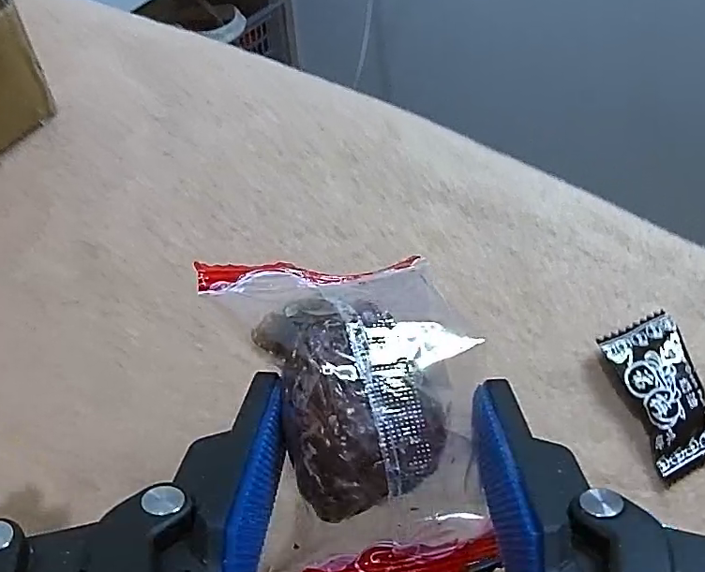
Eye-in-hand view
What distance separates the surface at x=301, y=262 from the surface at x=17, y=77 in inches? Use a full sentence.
The estimated distance from the surface at x=17, y=77 to the surface at x=301, y=262 is 6.1 in.
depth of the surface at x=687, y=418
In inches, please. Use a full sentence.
In this image, the depth of the surface at x=687, y=418 is roughly 5.7 in.
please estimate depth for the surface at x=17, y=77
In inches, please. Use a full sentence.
The camera is separated from the surface at x=17, y=77 by 8.3 in.
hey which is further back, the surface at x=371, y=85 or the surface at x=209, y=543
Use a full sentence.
Looking at the surface at x=371, y=85 and the surface at x=209, y=543, the one further back is the surface at x=371, y=85.
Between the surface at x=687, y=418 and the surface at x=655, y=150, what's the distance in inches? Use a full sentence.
The estimated distance from the surface at x=655, y=150 to the surface at x=687, y=418 is 20.6 in.
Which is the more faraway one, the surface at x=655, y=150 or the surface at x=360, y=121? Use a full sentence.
For the surface at x=655, y=150 versus the surface at x=360, y=121, the deeper object is the surface at x=655, y=150.
